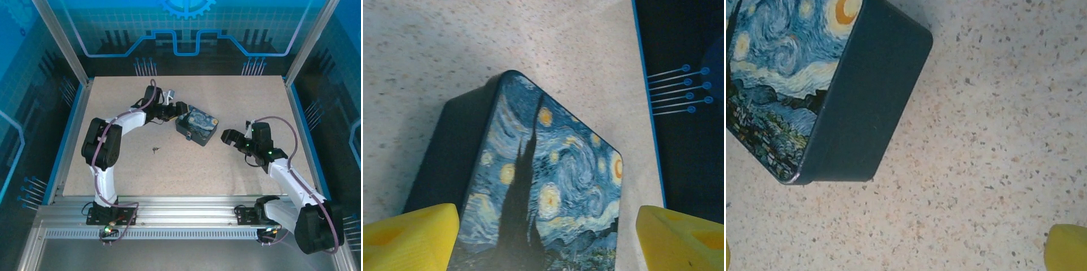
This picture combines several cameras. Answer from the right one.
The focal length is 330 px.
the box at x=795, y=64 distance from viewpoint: 0.20 m
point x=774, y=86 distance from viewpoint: 0.21 m
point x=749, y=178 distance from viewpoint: 0.35 m
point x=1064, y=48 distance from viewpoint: 0.19 m
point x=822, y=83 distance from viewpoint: 0.19 m
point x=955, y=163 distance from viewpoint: 0.22 m
